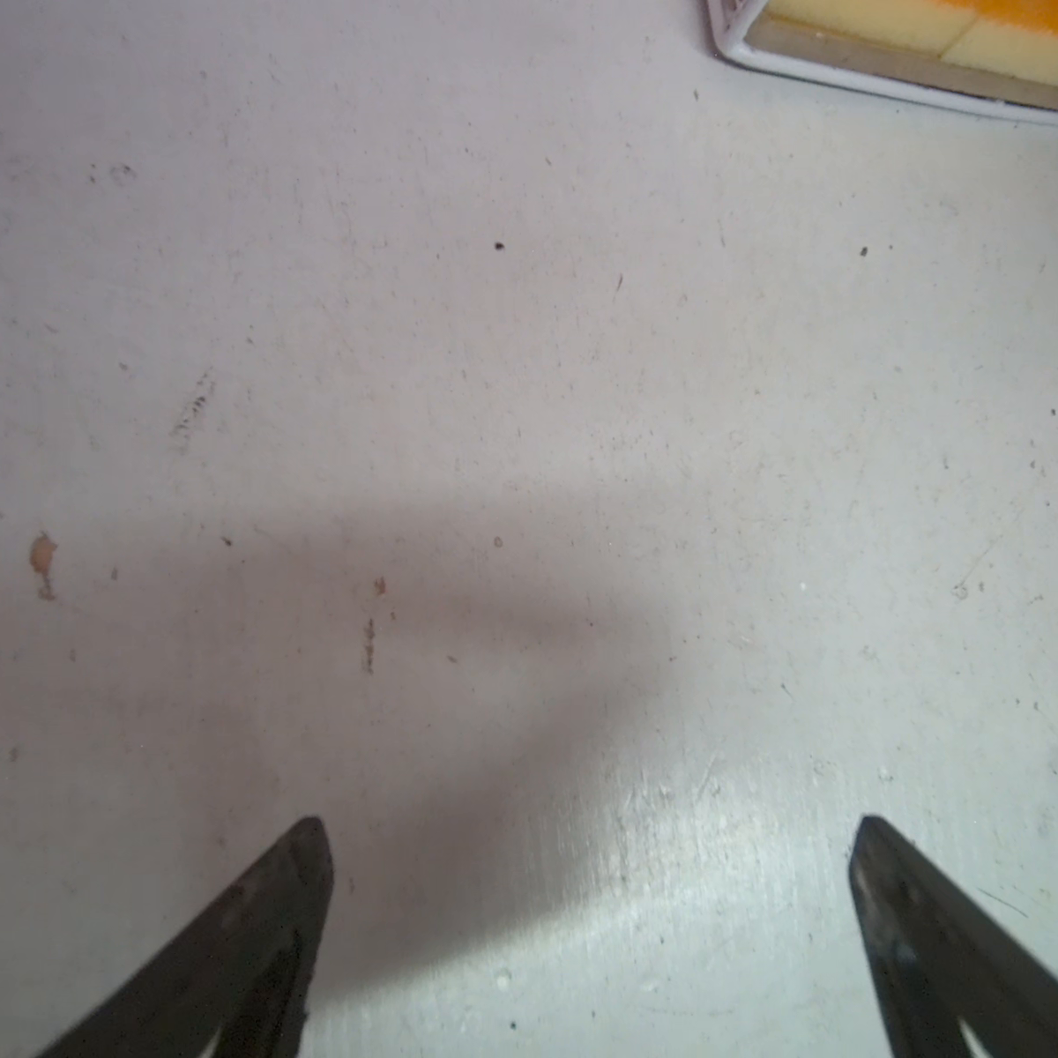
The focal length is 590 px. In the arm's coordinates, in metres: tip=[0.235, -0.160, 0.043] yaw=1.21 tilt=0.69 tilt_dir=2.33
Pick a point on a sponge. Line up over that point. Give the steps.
Sponge: pixel (1051, 41)
Where the gripper would land: (526, 797)
Offset right in the picture ≈ 0.143 m
Offset up in the picture ≈ 0.188 m
Picture right, in the arm's axes = (cos(yaw), sin(yaw)) = (cos(1.21), sin(1.21)) = (0.353, 0.936)
Picture up, in the arm's axes = (-sin(yaw), cos(yaw)) = (-0.936, 0.353)
Move = offset right · picture right + offset up · picture up = 0.143 · (0.353, 0.936) + 0.188 · (-0.936, 0.353) = (-0.125, 0.200) m
New position = tip + move = (0.235, -0.160) + (-0.125, 0.200) = (0.110, 0.040) m
Distance to move = √((-0.125)² + 0.200²) = 0.236 m
Already lined up (within 0.02 m)? 0.236 ≥ 0.02, so no
